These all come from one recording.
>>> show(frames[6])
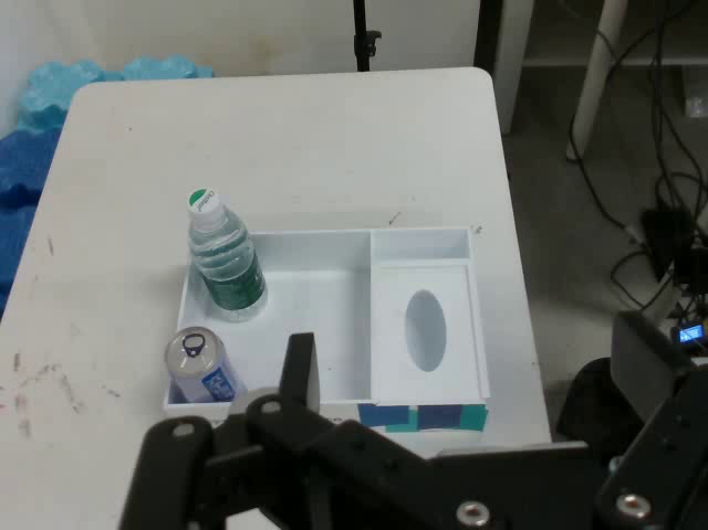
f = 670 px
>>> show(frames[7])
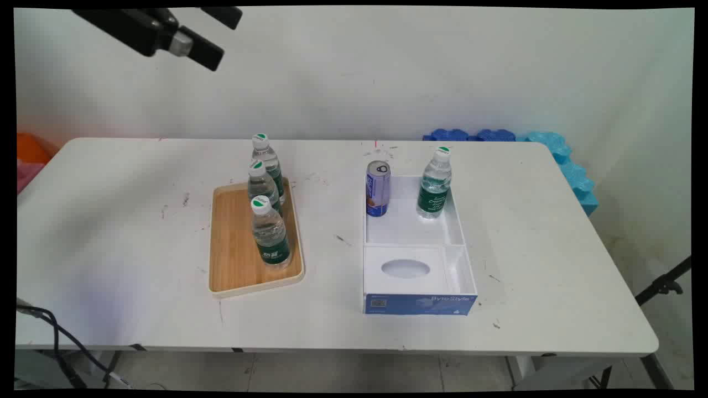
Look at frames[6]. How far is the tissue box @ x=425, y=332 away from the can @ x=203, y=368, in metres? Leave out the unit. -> 0.212
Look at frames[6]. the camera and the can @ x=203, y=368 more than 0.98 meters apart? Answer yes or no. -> no
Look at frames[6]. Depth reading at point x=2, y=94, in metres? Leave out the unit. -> 1.020
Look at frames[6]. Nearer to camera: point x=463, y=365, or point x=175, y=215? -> point x=463, y=365
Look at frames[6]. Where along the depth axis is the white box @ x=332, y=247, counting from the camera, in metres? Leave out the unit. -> 0.726
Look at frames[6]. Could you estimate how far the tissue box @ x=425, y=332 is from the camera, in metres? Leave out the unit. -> 0.644
